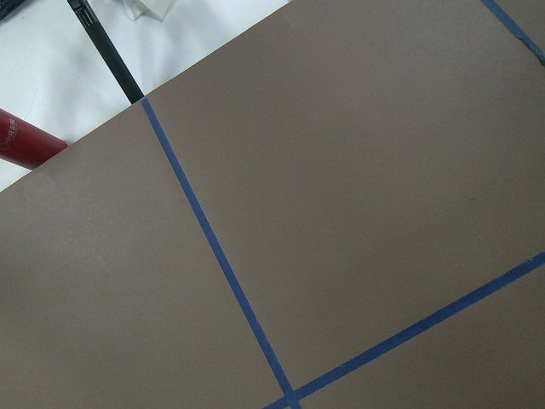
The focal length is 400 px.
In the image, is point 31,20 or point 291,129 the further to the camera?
point 31,20

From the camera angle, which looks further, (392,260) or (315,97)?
(315,97)

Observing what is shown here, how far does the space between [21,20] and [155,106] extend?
1.525 ft

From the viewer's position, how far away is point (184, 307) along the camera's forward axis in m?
0.441

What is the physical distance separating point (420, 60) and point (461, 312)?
270mm

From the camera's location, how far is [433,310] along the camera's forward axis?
0.383m

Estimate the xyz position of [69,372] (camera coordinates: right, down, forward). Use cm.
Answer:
(-23.4, 19.1, 45.5)

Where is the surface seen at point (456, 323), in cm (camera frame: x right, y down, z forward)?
(17.5, 11.1, 37.6)

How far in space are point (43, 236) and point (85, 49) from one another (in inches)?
14.47

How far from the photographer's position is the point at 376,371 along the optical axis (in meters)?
0.383

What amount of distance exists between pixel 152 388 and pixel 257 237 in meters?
0.199

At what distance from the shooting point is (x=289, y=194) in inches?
17.36

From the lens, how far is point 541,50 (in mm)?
412

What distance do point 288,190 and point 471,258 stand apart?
19.7 centimetres

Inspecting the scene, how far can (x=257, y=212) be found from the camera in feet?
1.460

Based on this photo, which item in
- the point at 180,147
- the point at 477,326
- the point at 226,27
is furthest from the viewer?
the point at 226,27

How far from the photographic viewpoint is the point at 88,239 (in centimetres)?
48.7

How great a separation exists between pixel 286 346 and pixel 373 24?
0.375 metres

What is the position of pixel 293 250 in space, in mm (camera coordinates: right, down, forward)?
(22, 47, 427)

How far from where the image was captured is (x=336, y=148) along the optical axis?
1.443 ft

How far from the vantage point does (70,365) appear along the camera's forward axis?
1.498 ft

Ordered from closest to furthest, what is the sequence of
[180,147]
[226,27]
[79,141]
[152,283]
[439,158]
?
[439,158], [152,283], [180,147], [79,141], [226,27]

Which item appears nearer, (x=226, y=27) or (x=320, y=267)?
(x=320, y=267)
